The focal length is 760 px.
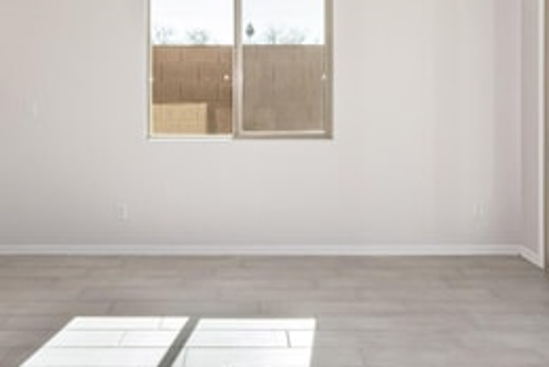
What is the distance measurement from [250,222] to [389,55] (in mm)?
1599

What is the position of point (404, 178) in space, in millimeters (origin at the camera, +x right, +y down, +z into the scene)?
(949, -53, 5702)

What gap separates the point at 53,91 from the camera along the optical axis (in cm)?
548

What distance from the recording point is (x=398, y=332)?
13.3ft

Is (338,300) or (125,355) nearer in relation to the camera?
(125,355)

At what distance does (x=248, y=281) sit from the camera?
498cm

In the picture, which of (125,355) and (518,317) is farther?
(518,317)

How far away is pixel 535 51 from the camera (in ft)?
17.5

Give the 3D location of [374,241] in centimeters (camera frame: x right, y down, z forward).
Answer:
(73, 41, 575)

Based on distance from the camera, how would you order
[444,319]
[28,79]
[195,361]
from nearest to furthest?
1. [195,361]
2. [444,319]
3. [28,79]

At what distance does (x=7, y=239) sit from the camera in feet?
18.4

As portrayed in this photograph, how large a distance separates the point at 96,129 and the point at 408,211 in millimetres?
2377

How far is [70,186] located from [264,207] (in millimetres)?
1435

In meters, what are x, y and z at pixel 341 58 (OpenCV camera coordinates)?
(0.49, -0.93, 5.57)

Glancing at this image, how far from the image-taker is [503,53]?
562 cm

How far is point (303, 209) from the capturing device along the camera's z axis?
18.7ft

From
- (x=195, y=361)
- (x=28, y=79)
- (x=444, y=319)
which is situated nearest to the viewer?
(x=195, y=361)

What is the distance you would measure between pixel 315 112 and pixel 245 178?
71 cm

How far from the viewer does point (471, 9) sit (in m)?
5.58

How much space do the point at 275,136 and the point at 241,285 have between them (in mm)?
1286

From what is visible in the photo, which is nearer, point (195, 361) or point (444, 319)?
point (195, 361)

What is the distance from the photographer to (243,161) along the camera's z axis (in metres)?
5.64

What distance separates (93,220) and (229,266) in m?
1.09
